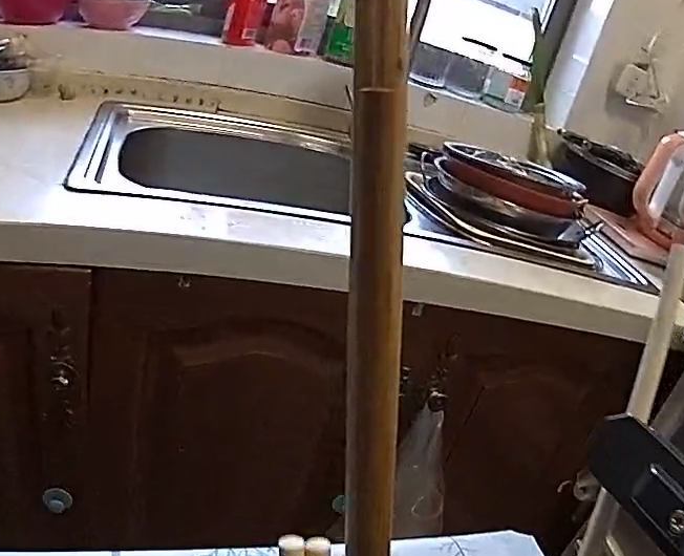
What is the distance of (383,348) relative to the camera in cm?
8.6

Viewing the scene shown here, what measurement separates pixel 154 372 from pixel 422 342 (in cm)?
31.3

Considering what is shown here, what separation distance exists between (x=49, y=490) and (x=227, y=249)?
367 millimetres

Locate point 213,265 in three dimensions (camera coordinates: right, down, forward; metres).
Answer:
(-0.128, -0.015, 0.641)

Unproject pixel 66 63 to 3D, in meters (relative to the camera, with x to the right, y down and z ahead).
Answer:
(-0.461, -0.390, 0.995)

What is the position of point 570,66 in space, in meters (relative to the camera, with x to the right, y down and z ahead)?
(0.473, -0.472, 1.270)

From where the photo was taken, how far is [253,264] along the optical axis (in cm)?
65.4

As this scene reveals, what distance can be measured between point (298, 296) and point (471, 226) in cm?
32.8

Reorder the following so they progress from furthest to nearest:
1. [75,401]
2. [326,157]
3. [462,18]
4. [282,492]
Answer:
[462,18] > [326,157] > [282,492] > [75,401]

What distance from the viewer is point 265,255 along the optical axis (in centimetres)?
65.5

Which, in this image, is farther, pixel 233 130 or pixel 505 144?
pixel 505 144

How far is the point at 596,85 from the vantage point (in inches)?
48.87

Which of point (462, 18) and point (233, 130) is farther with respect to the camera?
point (462, 18)

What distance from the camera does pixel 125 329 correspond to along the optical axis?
641 millimetres

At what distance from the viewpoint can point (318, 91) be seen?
1.14 m

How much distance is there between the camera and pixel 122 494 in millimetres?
726

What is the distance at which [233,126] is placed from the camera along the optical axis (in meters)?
1.04

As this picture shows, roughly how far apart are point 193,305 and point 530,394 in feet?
1.55

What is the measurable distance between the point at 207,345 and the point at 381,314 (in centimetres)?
61.6

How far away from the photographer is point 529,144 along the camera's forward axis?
1.29m

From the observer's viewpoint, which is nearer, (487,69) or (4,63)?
(4,63)

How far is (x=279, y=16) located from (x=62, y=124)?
468 mm

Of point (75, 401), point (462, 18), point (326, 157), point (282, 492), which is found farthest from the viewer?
point (462, 18)
